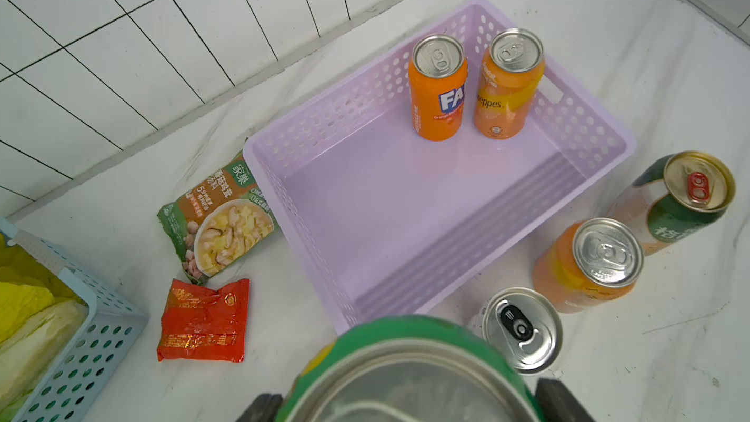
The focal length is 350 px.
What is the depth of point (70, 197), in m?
0.479
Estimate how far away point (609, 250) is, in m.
0.281
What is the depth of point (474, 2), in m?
0.412
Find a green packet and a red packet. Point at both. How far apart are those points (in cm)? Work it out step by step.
Green packet: at (218, 219), depth ≈ 43.2 cm
Red packet: at (204, 318), depth ≈ 38.8 cm
Offset across the image ≈ 10.0 cm
Depth offset = 43.2 − 38.8 = 4.4 cm
Distance = √(offset across the image² + depth offset²) = √(10.0² + 4.4²) = 10.9 cm
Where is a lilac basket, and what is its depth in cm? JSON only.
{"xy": [397, 210], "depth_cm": 42.2}
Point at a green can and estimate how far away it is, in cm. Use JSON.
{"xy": [681, 195], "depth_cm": 28.8}
